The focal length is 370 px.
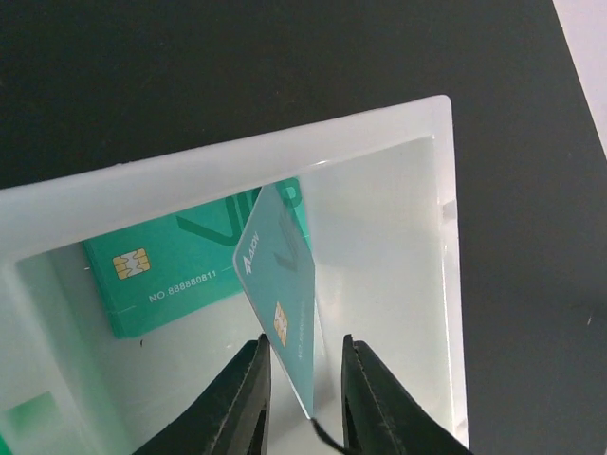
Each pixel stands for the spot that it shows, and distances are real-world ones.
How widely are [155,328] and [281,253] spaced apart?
59 millimetres

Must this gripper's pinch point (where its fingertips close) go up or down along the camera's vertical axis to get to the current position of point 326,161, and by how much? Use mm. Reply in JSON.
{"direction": "up", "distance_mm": 49}

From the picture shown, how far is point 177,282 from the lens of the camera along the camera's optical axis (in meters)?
0.144

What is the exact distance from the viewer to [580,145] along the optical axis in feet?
1.171

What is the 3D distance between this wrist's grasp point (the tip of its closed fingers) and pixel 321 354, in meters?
0.107

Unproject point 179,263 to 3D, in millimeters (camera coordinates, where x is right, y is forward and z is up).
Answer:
(-48, 143, -12)

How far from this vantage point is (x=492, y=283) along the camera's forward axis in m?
0.299

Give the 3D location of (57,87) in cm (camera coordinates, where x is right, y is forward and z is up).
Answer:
(-8.0, 11.9, 4.6)

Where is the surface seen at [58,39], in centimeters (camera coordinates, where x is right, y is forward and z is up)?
(-7.9, 11.8, 6.1)

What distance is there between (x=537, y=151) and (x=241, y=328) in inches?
11.22

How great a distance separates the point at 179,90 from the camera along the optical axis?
0.462 ft

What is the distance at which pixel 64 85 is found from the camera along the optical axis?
0.120m

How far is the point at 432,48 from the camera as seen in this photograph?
0.715 feet

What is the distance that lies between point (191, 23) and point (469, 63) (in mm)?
183

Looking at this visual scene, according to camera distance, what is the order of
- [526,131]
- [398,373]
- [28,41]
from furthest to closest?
[526,131]
[398,373]
[28,41]

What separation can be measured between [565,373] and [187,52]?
512mm

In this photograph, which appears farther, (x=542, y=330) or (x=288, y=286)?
(x=542, y=330)

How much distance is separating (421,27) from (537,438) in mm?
447

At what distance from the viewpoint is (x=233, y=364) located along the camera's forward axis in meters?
0.076

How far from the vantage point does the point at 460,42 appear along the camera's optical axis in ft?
0.759

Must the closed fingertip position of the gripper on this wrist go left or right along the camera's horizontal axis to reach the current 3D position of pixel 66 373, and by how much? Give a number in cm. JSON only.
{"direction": "left", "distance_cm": 4.1}

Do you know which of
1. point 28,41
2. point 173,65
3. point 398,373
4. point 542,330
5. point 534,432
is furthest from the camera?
point 534,432

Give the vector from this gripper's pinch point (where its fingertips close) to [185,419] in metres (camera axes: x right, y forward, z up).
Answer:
(-0.019, -0.039, 0.004)

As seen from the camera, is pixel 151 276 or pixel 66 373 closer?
pixel 66 373

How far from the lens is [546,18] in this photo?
0.936 feet

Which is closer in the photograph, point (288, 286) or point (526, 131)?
point (288, 286)

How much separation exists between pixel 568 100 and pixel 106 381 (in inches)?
15.83
